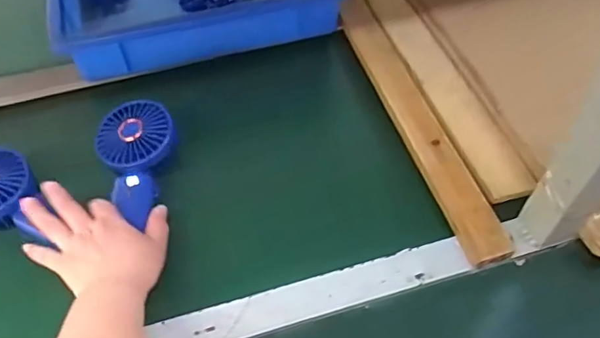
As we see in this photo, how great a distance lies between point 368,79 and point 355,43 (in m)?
0.07

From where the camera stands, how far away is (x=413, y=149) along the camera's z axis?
1.879ft

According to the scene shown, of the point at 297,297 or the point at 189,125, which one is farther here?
the point at 189,125

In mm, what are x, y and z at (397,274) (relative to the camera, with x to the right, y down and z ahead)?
(92, 101, 476)

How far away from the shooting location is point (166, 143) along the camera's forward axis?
54.8 centimetres

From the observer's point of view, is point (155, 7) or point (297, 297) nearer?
point (297, 297)

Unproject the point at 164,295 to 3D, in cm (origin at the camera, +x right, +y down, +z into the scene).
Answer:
(-17.1, 16.0, 61.9)

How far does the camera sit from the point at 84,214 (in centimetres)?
47.3

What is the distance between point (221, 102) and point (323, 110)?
5.83 inches

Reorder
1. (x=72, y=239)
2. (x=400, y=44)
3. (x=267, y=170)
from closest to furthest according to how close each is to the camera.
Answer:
(x=72, y=239) < (x=267, y=170) < (x=400, y=44)

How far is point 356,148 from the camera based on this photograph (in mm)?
612

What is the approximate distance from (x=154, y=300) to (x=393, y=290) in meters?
0.31

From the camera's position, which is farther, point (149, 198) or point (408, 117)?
point (408, 117)

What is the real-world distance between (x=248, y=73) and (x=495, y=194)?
380mm

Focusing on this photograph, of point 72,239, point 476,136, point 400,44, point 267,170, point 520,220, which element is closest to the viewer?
point 72,239

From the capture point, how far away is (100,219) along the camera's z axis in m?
0.47

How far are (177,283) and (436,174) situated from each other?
1.120 feet

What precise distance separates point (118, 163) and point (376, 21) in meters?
0.40

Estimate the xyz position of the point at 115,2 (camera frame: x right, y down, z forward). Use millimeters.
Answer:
(-267, -235, 760)

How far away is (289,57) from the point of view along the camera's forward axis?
73.4cm

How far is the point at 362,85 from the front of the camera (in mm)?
671

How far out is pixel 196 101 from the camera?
0.71 m

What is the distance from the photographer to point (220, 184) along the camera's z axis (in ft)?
2.14
